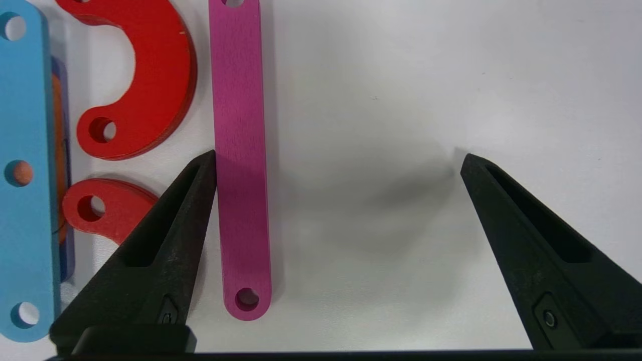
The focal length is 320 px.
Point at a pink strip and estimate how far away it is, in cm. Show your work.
Position in the image: (241, 150)
Edges: (216, 161), (266, 158)
Size in the image = sqrt((266 - 216)^2 + (161 - 158)^2) = 50 px
True size ≈ 1.7 cm
Depth = focal length * true size / size in the image = 320 * 1.7 / 50 = 10.9 cm
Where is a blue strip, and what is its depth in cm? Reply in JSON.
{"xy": [25, 171], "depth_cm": 11.4}
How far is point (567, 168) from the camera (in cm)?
12.7
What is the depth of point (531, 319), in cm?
8.2
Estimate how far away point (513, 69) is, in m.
0.12
